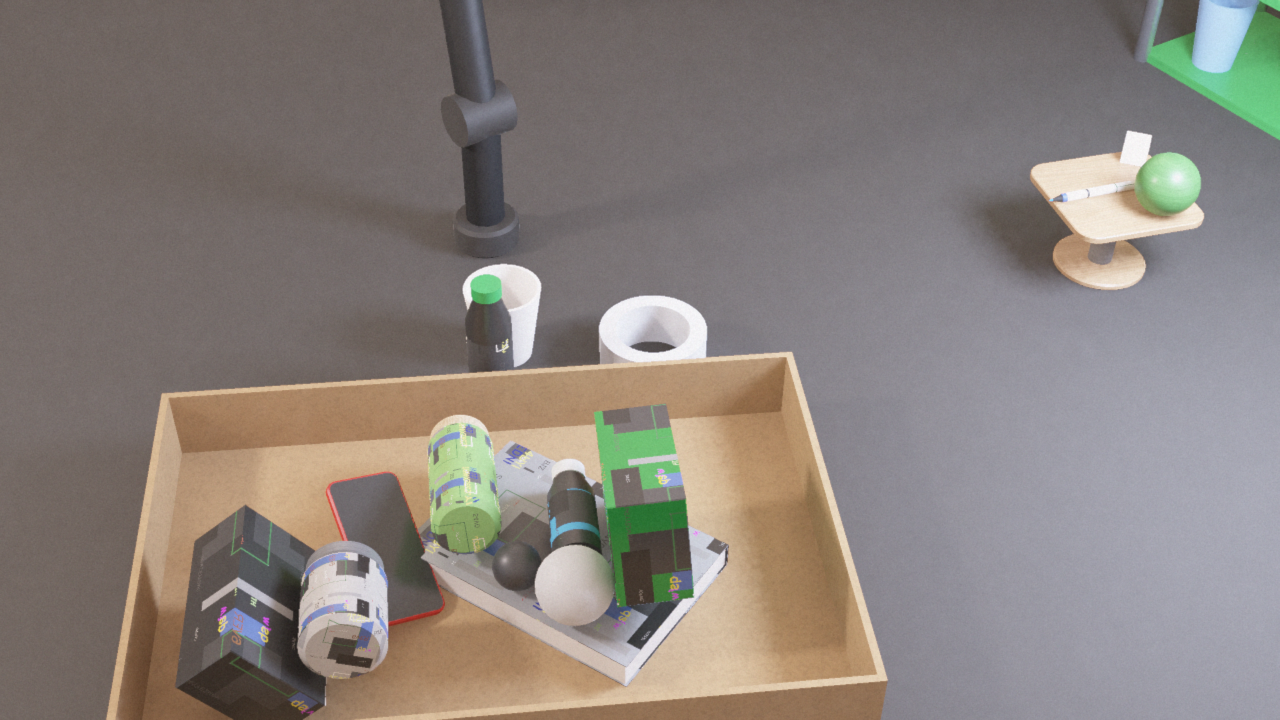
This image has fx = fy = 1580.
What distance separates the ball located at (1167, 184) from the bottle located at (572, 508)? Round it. 0.7 m
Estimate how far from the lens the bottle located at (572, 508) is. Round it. 1.4 m
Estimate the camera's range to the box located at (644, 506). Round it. 1.3 m
